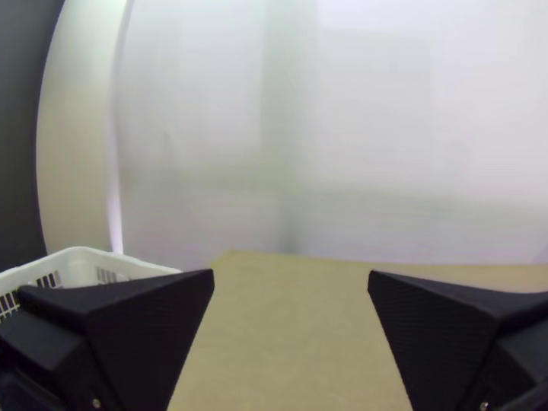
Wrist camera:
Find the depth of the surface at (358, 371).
227 mm.

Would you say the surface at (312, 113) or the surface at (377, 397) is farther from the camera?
The surface at (312, 113).

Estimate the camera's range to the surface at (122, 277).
526 mm.

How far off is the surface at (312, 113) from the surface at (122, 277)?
588 mm.

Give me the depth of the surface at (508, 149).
480 mm.

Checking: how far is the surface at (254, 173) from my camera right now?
634 mm.

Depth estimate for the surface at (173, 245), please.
708 mm.

